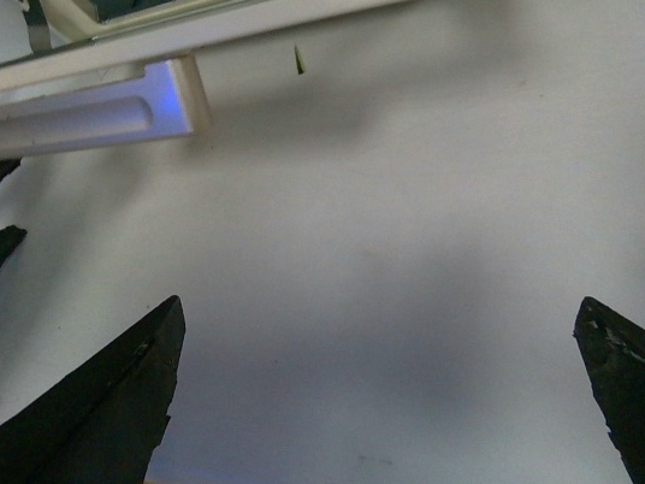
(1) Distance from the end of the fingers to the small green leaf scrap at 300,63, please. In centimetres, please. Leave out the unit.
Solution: 23.8
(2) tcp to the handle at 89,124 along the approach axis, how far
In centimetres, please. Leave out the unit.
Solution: 11.6
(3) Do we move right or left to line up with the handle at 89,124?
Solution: left
